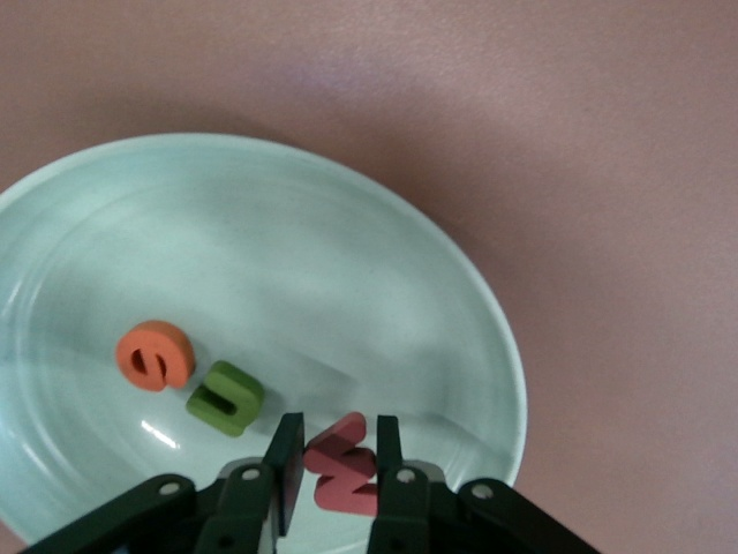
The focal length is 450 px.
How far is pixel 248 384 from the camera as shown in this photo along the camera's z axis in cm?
16.5

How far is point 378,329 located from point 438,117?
7.4 cm

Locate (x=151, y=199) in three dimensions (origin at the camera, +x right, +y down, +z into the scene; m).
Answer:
(-0.070, -0.025, 0.141)

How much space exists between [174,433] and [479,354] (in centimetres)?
12.3

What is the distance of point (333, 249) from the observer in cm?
14.9

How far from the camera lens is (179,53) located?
134 millimetres

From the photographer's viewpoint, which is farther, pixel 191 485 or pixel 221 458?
pixel 221 458

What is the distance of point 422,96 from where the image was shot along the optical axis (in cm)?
13.7

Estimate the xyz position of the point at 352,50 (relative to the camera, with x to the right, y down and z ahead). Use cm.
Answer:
(-0.6, -6.8, 13.3)

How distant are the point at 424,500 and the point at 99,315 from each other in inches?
5.04

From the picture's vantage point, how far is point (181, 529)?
0.342 feet

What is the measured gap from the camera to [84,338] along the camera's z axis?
6.37 inches

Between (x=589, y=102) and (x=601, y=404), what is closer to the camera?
(x=589, y=102)

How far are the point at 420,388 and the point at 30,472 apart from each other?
0.152 metres

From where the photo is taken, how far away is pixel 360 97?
138 mm

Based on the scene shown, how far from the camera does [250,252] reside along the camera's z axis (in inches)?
5.93

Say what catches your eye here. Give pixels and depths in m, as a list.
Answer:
- green plate [290, 266]: 0.152 m

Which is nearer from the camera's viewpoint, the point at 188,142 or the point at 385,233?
the point at 188,142
